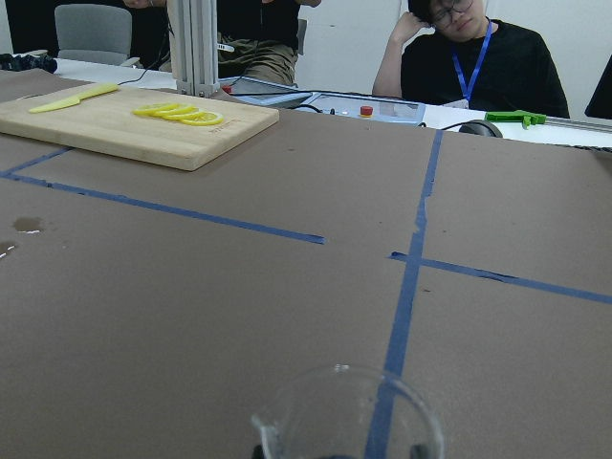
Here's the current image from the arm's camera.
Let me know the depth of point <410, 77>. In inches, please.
57.6 inches.
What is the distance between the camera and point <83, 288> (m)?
0.283 meters.
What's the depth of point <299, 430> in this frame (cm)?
20.2 centimeters.
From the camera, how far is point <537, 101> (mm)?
1369 millimeters.
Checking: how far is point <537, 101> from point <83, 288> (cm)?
145.0 centimeters.
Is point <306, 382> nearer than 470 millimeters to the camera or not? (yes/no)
Yes.
